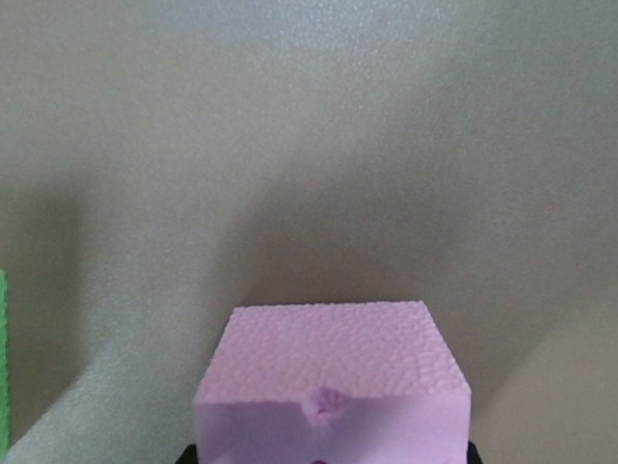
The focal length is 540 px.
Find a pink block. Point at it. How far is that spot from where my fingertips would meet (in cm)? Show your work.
Where the fingertips would meet: at (332, 460), depth ≈ 16.4 cm
Pink block: at (334, 407), depth ≈ 11.5 cm
Forward = object depth - fingertip depth = 11.5 - 16.4 = -4.9 cm
Right of the fingertips ≈ 0.4 cm
Down from the fingertips ≈ -2.9 cm
Total distance = √(forward² + right² + down²) = √((-4.9)² + 0.4² + (-2.9)²) = 5.7 cm
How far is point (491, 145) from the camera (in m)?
0.17
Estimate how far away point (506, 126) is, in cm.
16.5
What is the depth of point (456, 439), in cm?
11.9
